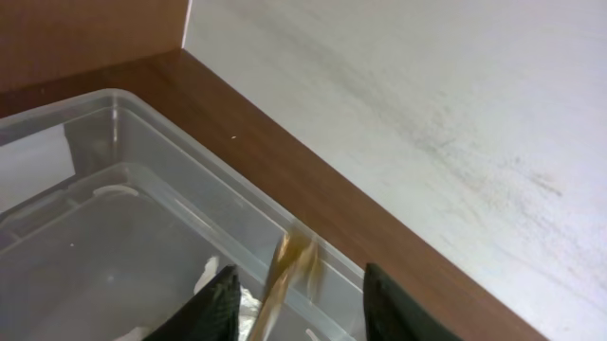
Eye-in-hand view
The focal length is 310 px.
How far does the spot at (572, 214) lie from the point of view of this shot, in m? 0.343 m from the camera.
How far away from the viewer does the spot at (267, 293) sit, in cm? It's roughly 30.9 cm from the lens.
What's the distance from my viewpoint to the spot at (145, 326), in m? It's roughly 0.254 m from the lens.
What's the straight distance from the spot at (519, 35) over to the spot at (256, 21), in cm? About 30.1 cm, straight-line.
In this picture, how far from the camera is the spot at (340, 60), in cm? It's about 38.2 cm away.
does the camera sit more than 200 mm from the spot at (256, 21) Yep.
